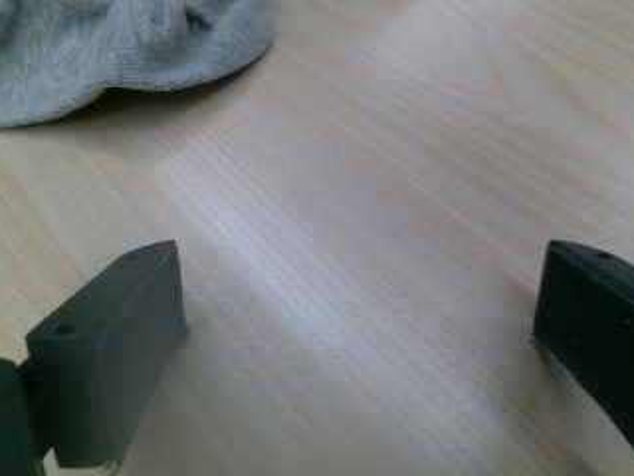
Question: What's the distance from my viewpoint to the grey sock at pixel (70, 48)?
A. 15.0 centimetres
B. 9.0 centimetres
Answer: A.

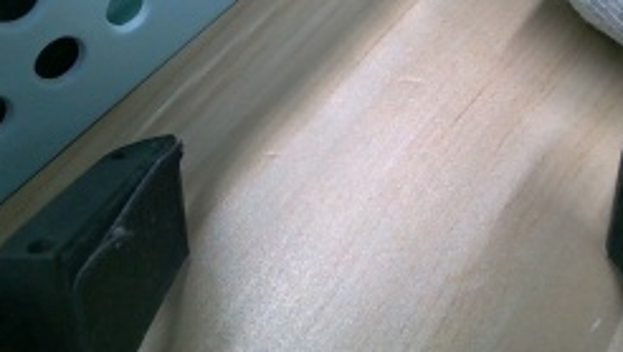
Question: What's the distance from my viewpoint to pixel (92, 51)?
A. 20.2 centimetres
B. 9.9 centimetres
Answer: B.

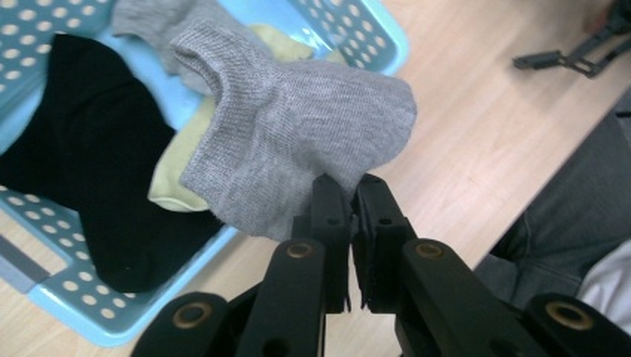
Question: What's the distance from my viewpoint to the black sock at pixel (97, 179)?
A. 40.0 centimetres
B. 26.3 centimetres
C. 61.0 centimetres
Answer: B.

